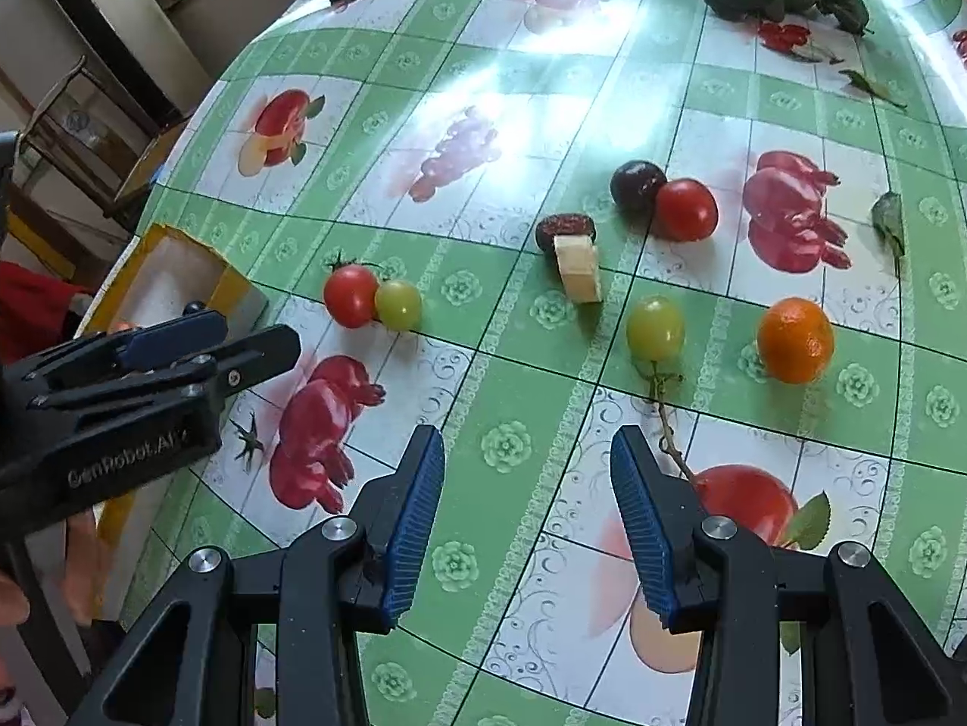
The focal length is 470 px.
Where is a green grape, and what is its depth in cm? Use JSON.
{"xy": [656, 320], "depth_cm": 18.8}
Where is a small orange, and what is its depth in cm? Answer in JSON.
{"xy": [795, 338], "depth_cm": 16.2}
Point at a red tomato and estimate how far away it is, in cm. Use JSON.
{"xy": [686, 208], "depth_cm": 20.9}
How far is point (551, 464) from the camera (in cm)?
19.3
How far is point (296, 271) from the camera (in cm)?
28.7
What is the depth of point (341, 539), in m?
0.071
